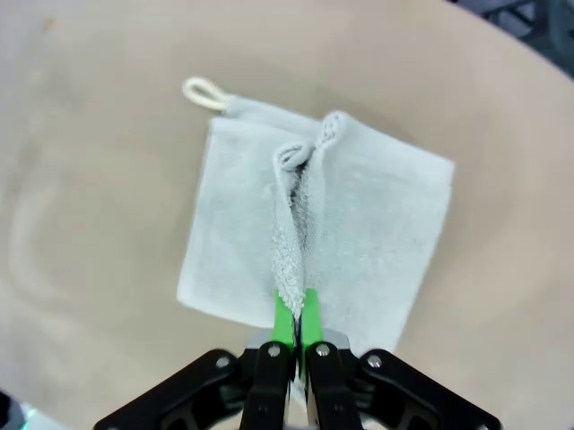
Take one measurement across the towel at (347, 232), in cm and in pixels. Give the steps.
Real size ≈ 19.4 cm
Endpoints: (198, 192), (431, 255)
Size in pixels = sqrt((431 - 198)^2 + (255 - 192)^2) = 241 px
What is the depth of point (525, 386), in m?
0.315
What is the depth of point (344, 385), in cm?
8.6
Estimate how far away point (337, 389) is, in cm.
8.4
